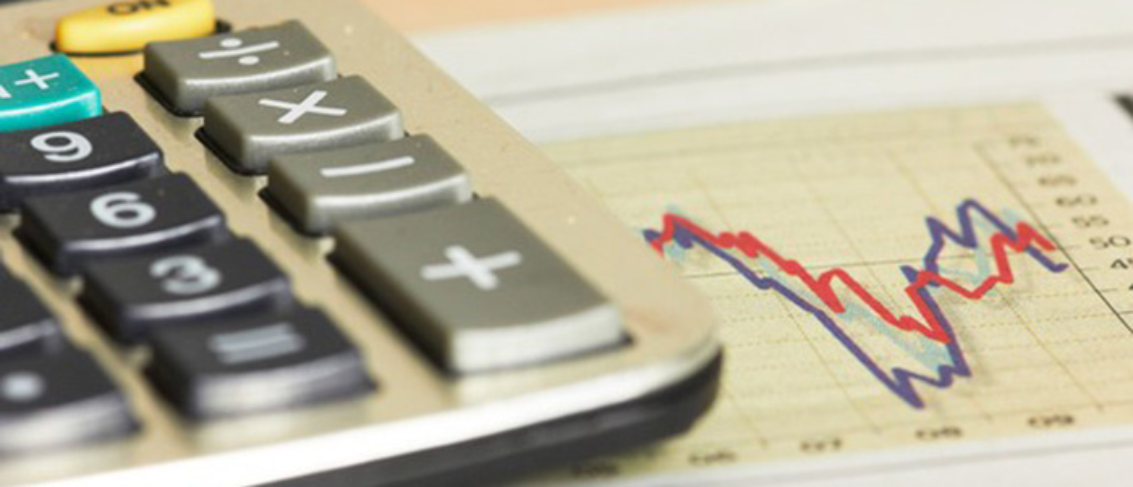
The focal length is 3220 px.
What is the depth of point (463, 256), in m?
0.21
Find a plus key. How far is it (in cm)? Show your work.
Position in the image: (475, 287)
Endpoints: (335, 235), (620, 338)
Apparent size = √((620 − 335)² + (338 − 235)²) = 303 px
Actual size ≈ 1.9 cm
Depth = focal length × actual size / apparent size = 3220 × 1.9 / 303 = 20.2 cm
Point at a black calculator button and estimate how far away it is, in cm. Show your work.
Position in the image: (254, 364)
Endpoints: (148, 371), (361, 359)
Apparent size = √((361 − 148)² + (371 − 359)²) = 213 px
Actual size ≈ 1.3 cm
Depth = focal length × actual size / apparent size = 3220 × 1.3 / 213 = 19.7 cm
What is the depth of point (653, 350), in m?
0.20
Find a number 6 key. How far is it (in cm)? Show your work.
Position in the image: (118, 222)
Endpoints: (16, 233), (219, 209)
Apparent size = √((219 − 16)² + (233 − 209)²) = 204 px
Actual size ≈ 1.3 cm
Depth = focal length × actual size / apparent size = 3220 × 1.3 / 204 = 20.5 cm
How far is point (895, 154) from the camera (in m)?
0.27
